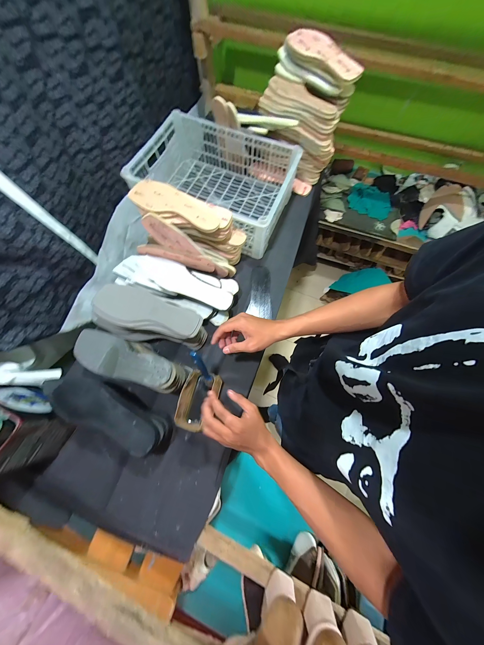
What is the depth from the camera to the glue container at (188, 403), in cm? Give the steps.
Opposite edges: (214, 375), (186, 431)
Physical size across the view ≈ 15.3 cm
Size in the image = √((214 - 186)² + (431 - 375)²) = 63 px
Focal length ≈ 200 px
Distance from the camera = focal length × physical size / size in the image = 200 × 15.3 / 63 = 48.6 cm
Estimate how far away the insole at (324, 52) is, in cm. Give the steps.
Opposite edges: (287, 35), (362, 73)
Physical size across the view ≈ 23.3 cm
Size in the image = √((362 - 287)² + (73 - 35)²) = 84 px
Distance from the camera = focal length × physical size / size in the image = 200 × 23.3 / 84 = 55.5 cm
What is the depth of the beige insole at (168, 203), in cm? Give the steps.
Opposite edges: (128, 192), (220, 221)
Physical size across the view ≈ 23.8 cm
Size in the image = √((220 - 128)² + (221 - 192)²) = 96 px
Distance from the camera = focal length × physical size / size in the image = 200 × 23.8 / 96 = 49.6 cm
